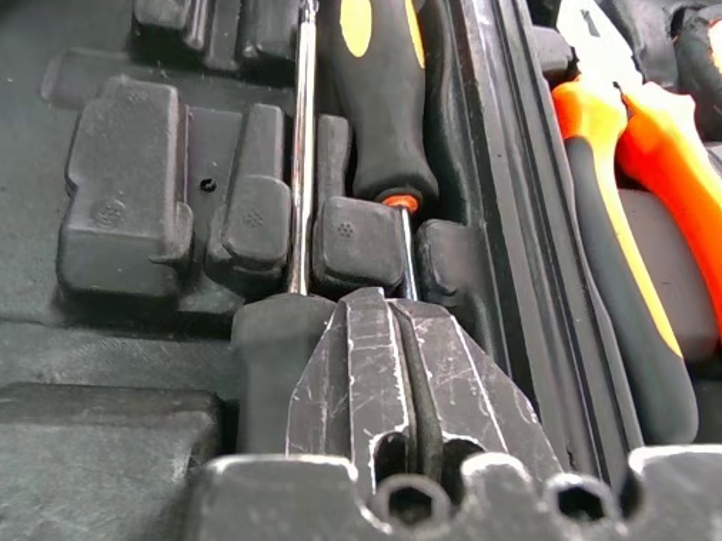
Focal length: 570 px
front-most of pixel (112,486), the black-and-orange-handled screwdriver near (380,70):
Pixel (112,486).
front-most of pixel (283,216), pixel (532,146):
Pixel (283,216).
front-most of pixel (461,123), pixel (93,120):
Pixel (93,120).
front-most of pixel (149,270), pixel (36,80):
Pixel (149,270).
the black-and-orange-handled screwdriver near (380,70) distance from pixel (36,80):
3 inches.
